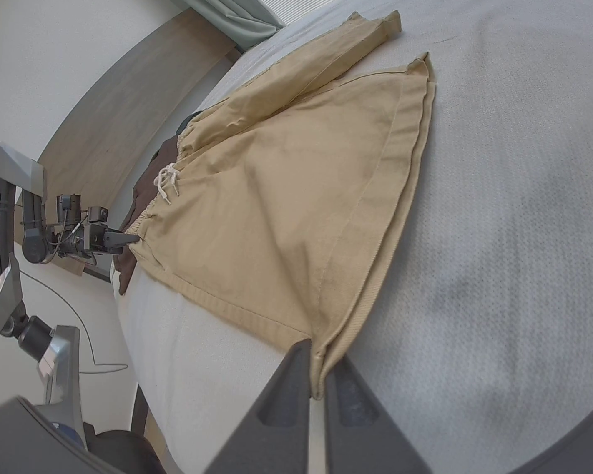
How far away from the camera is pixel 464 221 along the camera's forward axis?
8.2 centimetres

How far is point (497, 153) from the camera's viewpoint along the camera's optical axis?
3.11 inches

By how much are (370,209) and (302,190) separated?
57mm

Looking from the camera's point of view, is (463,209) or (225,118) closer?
(463,209)

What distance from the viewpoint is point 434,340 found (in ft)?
0.24

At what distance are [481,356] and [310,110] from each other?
22.5cm

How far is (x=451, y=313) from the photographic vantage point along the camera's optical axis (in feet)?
0.24

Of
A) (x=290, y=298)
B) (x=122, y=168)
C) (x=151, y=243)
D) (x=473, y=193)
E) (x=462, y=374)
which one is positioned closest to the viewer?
(x=462, y=374)

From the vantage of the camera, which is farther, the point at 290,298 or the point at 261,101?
the point at 261,101

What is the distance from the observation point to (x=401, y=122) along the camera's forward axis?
11.2 centimetres

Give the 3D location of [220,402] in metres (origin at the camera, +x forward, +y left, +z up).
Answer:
(0.128, 0.055, -0.117)

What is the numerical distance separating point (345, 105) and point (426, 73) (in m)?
0.07

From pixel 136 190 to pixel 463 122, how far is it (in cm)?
69.5

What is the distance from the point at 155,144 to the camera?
868mm

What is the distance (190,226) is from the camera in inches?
9.85

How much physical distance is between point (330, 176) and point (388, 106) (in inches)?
2.66

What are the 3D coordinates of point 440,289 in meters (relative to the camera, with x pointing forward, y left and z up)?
(0.079, -0.061, -0.023)

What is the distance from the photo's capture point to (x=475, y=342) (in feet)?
0.20

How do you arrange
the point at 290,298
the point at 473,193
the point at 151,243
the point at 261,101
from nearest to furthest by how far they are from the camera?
the point at 473,193, the point at 290,298, the point at 261,101, the point at 151,243

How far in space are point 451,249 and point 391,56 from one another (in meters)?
0.21

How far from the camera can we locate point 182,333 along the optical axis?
0.19 m

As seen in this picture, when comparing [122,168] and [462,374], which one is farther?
[122,168]

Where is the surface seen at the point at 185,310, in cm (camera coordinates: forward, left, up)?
(20.2, 11.3, -7.4)
